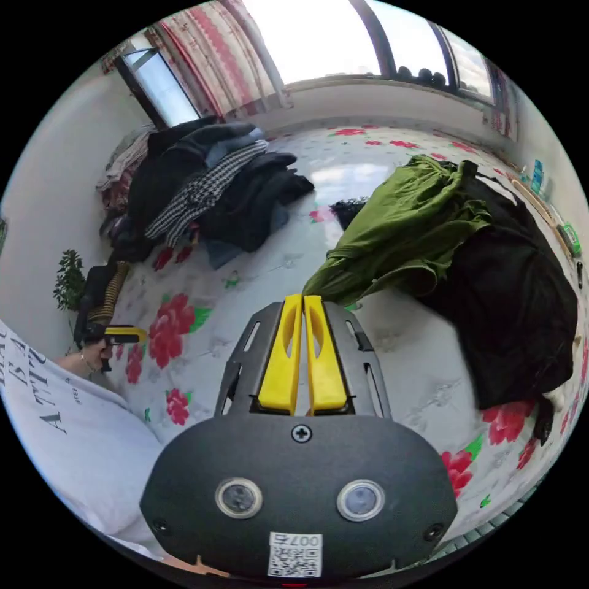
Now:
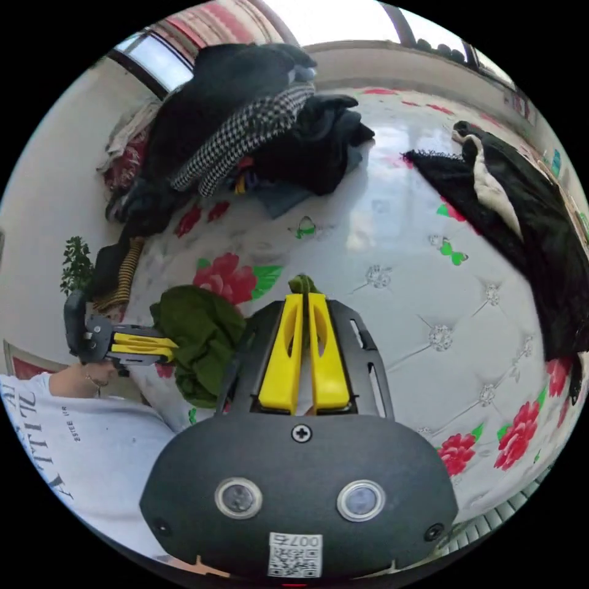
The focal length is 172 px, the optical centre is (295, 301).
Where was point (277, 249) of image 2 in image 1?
[211, 296]
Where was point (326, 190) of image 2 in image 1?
[253, 248]
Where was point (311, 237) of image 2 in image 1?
[233, 288]
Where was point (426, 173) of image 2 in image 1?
[345, 225]
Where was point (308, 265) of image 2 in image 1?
[226, 311]
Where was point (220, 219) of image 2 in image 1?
[183, 261]
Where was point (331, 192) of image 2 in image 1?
[256, 249]
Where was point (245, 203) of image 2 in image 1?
[201, 250]
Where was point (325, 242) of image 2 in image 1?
[240, 294]
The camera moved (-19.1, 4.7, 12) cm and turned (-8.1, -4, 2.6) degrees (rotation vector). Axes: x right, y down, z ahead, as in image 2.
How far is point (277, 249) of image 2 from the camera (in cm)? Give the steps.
Same point in image 1: (211, 296)
Lens distortion: too large to triangulate
Depth by eye: about 40.3 cm
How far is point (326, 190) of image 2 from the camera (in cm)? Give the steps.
Same point in image 1: (253, 248)
Lens distortion: too large to triangulate
Depth by eye: about 38.6 cm
